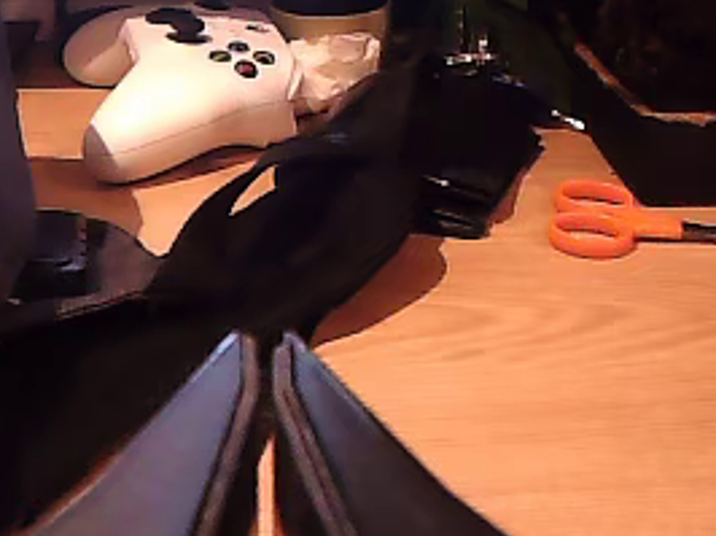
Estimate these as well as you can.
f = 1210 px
Width-wise, the white game controller @ [205, 76] comes in at 9.0 centimeters.
The camera is separated from the white game controller @ [205, 76] by 55.3 centimeters.
